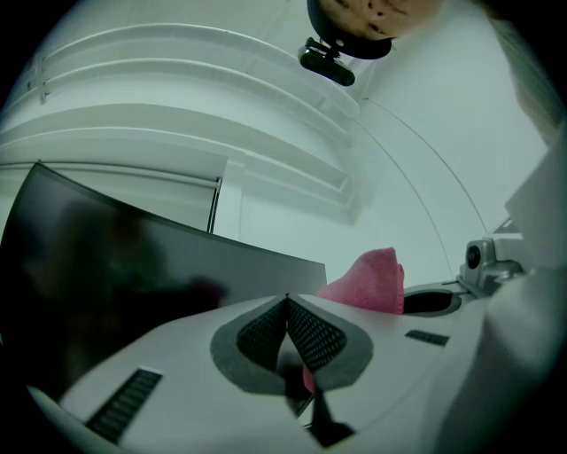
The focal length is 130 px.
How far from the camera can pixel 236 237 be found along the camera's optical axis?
47.7cm

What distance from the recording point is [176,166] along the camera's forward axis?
581mm

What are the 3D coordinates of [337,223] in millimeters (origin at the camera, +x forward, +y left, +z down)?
(890, -374, -26)

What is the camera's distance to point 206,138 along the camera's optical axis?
62.9 cm

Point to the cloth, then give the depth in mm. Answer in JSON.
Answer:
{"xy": [373, 282], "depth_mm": 77}

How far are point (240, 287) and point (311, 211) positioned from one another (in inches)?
27.57

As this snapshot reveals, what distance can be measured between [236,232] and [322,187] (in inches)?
29.33

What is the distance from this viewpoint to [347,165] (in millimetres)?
1100

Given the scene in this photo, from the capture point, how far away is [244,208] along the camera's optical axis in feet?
1.88

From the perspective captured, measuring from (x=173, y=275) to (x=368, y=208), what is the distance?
114.0 cm

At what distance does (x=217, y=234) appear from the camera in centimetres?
44.5

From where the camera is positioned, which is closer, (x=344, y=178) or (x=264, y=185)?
(x=264, y=185)

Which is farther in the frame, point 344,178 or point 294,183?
point 344,178

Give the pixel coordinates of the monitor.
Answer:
(133, 265)

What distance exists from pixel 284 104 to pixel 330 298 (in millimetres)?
840

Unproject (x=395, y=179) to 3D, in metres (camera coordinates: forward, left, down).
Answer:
(0.767, -0.800, -0.346)

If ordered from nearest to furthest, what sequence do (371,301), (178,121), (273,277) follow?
(371,301)
(273,277)
(178,121)

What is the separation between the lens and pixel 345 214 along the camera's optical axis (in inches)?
39.59

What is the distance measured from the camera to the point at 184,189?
62.8cm
